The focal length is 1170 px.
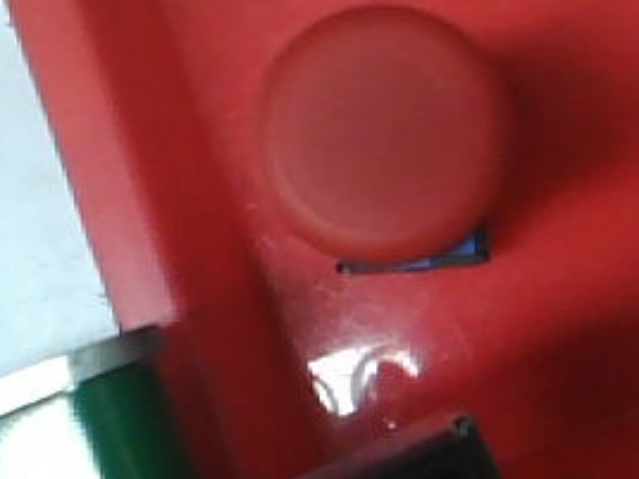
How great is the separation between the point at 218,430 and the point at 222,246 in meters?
0.04

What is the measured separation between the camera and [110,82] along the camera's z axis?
0.23m

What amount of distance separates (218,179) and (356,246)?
0.266 ft

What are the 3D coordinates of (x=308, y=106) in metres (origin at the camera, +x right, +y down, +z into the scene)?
(-0.002, -0.019, 0.172)

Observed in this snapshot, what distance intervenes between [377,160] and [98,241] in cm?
7.1

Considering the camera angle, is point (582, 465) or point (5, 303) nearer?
point (582, 465)

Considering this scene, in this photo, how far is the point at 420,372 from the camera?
238 millimetres

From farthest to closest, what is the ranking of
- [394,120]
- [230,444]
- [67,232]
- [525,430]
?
[67,232] > [525,430] > [230,444] > [394,120]

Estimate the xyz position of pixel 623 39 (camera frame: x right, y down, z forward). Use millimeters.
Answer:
(62, -41, 240)

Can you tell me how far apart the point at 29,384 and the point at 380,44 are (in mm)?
74

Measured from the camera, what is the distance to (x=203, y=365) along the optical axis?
21.4 cm

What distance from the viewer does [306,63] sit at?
0.17 m

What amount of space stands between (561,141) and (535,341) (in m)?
0.04

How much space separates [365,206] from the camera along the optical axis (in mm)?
169

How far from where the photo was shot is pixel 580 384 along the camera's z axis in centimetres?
23.4

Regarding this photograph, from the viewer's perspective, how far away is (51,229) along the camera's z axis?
0.26 metres

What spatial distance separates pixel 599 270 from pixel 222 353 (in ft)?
0.26

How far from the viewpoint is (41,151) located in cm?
25.7

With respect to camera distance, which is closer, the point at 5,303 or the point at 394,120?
the point at 394,120

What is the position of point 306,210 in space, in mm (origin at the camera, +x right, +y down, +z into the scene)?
(-2, -4, 171)

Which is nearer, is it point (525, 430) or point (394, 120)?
point (394, 120)

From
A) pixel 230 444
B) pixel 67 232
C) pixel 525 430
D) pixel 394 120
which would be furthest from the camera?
pixel 67 232

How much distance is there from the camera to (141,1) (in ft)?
0.81
